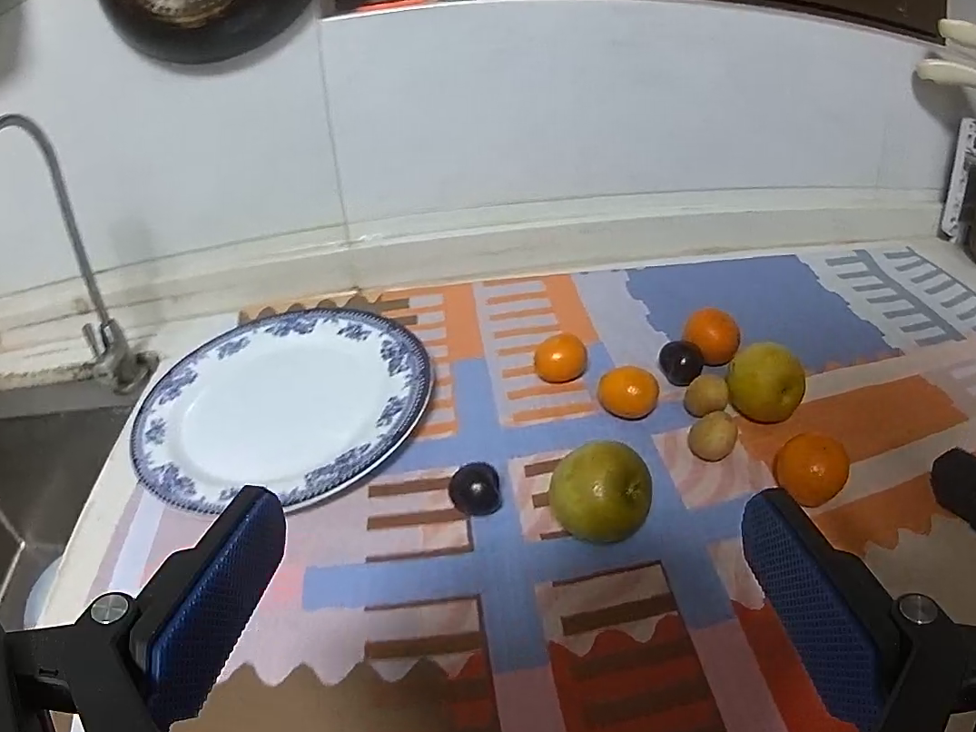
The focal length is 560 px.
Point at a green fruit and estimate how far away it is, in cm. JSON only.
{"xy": [603, 479], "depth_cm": 24.0}
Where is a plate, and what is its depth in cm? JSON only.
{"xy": [295, 402], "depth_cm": 35.8}
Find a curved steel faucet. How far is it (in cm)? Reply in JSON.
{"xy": [119, 365], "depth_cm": 39.9}
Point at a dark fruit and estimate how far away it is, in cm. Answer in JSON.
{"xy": [472, 484], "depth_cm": 27.0}
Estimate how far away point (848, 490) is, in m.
0.265
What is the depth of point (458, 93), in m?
0.435
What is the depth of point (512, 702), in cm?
18.9
